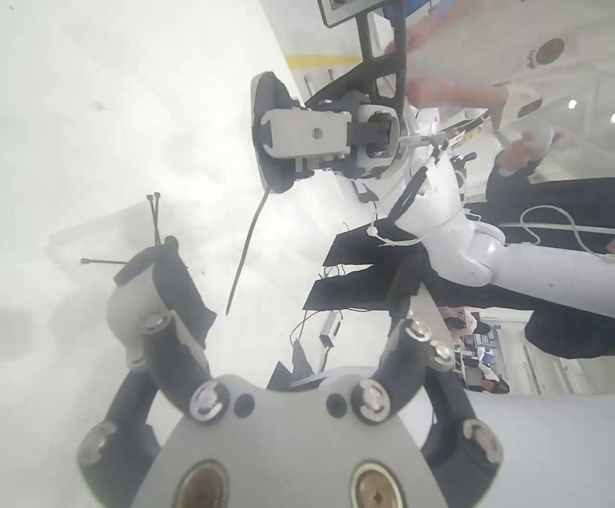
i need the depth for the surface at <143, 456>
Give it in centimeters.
Around 6.0 centimeters.
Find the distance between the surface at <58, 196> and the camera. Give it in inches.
The surface at <58, 196> sits about 7.7 inches away.
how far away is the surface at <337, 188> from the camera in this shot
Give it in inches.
The surface at <337, 188> sits about 26.6 inches away.
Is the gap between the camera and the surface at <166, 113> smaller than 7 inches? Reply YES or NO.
NO
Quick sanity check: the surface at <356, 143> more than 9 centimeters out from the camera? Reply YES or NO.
YES
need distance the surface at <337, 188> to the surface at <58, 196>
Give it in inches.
Close to 24.0 inches.
